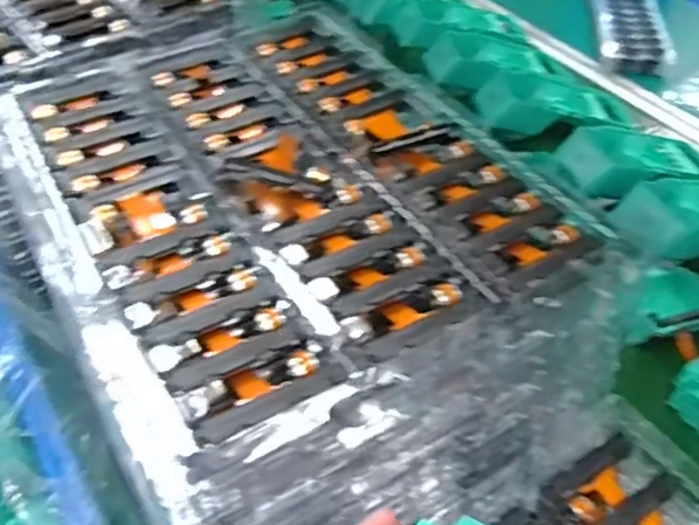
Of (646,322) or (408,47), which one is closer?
(646,322)

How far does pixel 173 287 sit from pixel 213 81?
0.714ft

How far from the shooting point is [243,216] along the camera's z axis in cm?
42.1

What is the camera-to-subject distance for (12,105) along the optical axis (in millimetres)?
529

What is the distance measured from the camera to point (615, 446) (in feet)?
1.353

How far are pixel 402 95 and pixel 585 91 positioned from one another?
1.597 feet

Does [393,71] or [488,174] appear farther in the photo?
[393,71]

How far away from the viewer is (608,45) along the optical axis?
98.5 centimetres

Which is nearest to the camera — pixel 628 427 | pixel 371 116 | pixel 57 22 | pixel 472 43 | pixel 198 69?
pixel 628 427

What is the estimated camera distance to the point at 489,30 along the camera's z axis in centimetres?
102.3

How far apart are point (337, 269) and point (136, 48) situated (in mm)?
311

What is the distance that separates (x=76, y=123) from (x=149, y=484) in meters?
0.246

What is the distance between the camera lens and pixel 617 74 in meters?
0.980

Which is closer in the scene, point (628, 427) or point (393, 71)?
point (628, 427)

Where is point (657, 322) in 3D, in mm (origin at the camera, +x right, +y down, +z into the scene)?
(263, 51, 583)

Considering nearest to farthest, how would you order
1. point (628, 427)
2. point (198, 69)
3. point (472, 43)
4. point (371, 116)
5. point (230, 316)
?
point (230, 316) < point (628, 427) < point (371, 116) < point (198, 69) < point (472, 43)

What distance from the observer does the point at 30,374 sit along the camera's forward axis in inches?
20.67

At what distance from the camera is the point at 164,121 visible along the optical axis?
1.660ft

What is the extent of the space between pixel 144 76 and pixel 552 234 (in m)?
0.334

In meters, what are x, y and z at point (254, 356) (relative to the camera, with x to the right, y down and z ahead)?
(-0.044, 0.044, 0.345)

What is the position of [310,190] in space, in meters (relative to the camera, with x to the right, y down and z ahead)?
(-0.022, -0.044, 0.444)

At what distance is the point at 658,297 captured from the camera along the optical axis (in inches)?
23.44

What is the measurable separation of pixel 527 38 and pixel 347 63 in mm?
570
